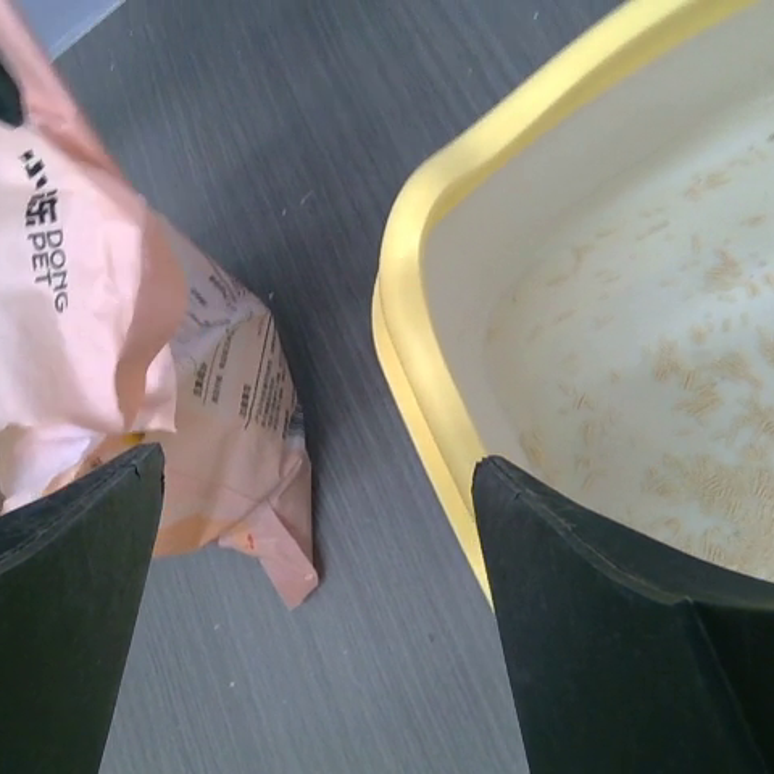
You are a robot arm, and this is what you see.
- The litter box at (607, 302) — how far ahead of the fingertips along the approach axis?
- It's 6.3 inches.
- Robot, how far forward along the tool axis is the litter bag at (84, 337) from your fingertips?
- Looks like 3.0 inches.
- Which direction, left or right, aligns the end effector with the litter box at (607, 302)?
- It's right for the litter box at (607, 302).
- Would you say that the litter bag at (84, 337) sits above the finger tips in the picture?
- Yes.
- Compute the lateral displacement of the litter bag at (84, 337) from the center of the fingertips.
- Something like 3.4 inches to the left.
